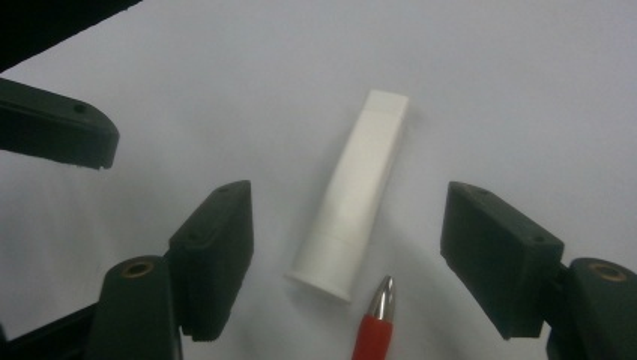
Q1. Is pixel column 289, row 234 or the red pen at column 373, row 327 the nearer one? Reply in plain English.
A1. The red pen at column 373, row 327.

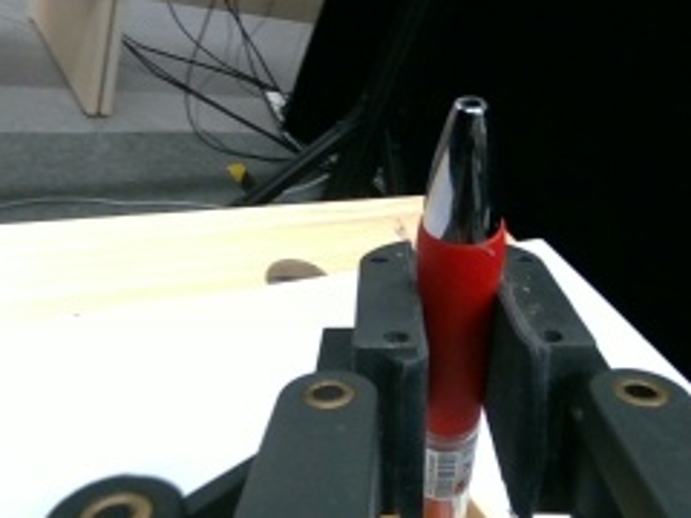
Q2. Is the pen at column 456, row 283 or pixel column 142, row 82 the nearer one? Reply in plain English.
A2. The pen at column 456, row 283.

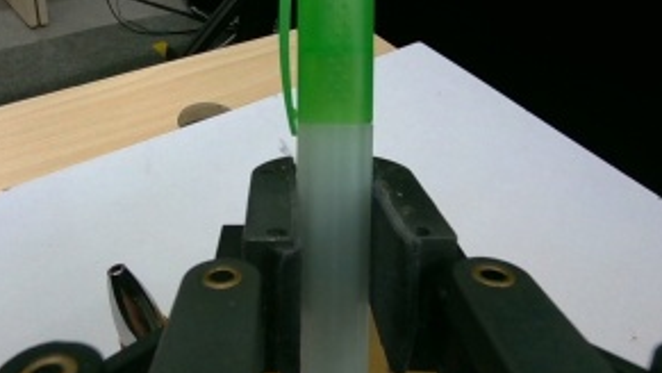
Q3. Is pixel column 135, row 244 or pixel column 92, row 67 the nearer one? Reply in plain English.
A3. Pixel column 135, row 244.

